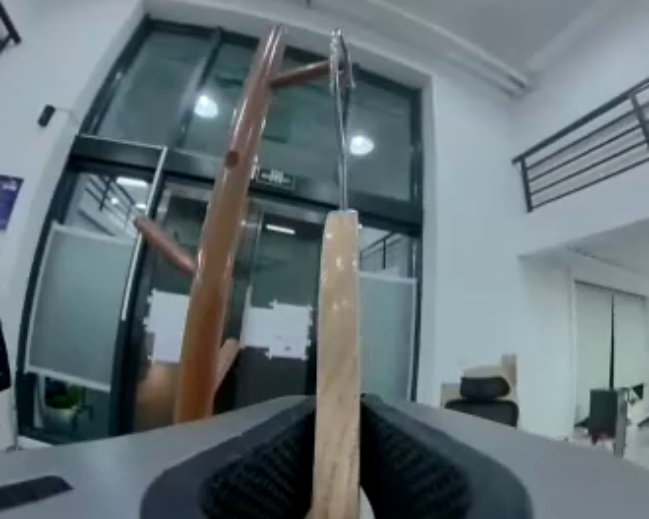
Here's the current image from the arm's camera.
Question: Seen from the camera, which is farther off, pixel (412,337) or the stand seen at (231,244)?
Answer: pixel (412,337)

Question: Tell me the depth offset from pixel (288,288) to pixel (406,134). In m, please. Just the number.
Answer: 0.86

Question: Please report the distance between the lens and pixel (512,333). In m, please. Just the number.
Answer: 2.90

Question: From the camera, how far is pixel (254,394), in m? Just the number.
Answer: 2.45

Question: How far are pixel (209,116) and the stand seen at (231,244) from each other, in m? Just the number.
Answer: 3.19

Question: What distance is there between pixel (164,374) and pixel (512,333), in m? Just the number.
Answer: 3.47

Question: Compute the depth of pixel (164,374) in camera coordinates. In m, please. Just the number.
Answer: 2.28

Question: What's the range from the camera to pixel (209,116), in m? Just the number.
Answer: 2.85

